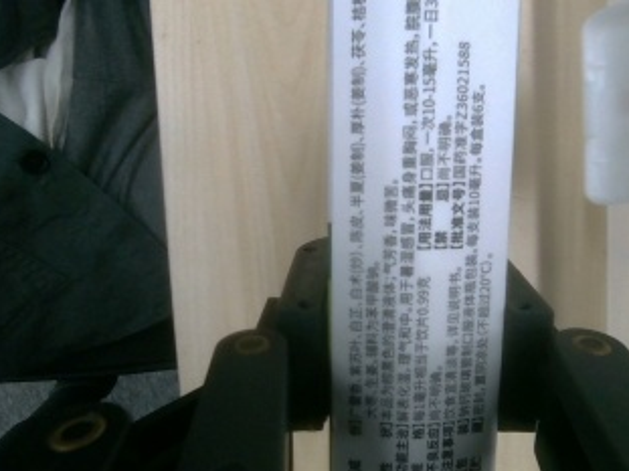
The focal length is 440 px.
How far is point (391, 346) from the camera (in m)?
0.07
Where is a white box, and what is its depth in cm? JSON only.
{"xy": [415, 152], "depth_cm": 6.7}
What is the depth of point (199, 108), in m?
0.21
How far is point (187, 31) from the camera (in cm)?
20.2
